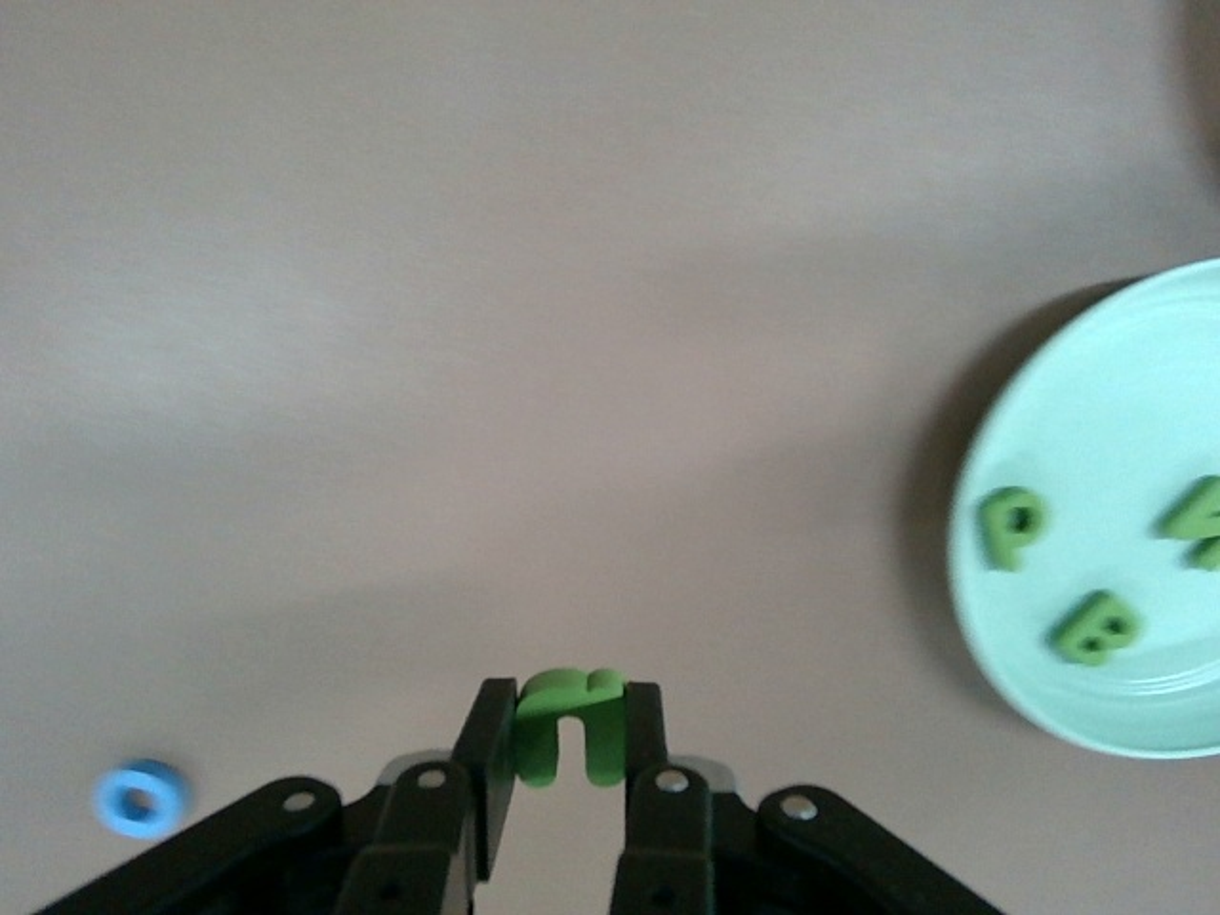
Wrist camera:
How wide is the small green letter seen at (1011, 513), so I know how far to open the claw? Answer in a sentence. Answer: A grasp on the small green letter seen at (1011, 513) requires a jaw opening of about 2.5 centimetres.
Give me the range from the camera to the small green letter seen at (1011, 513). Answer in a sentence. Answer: The camera is separated from the small green letter seen at (1011, 513) by 29.6 centimetres.
